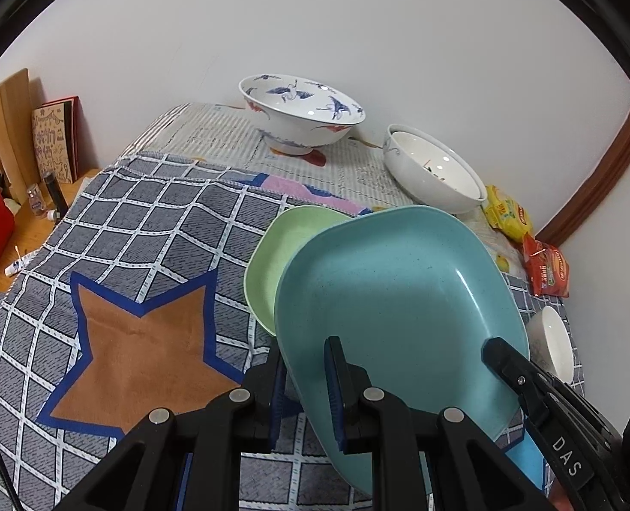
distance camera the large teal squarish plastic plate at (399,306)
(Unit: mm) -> Looks like 146 millimetres.
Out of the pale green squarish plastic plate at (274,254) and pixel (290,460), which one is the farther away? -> The pale green squarish plastic plate at (274,254) is further.
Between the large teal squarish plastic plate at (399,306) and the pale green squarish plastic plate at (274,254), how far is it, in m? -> approx 0.124 metres
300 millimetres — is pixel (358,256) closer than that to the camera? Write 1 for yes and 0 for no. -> 1
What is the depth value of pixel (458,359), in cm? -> 13.4 centimetres or so.
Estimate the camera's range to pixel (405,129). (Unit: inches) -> About 16.4 inches from the camera.
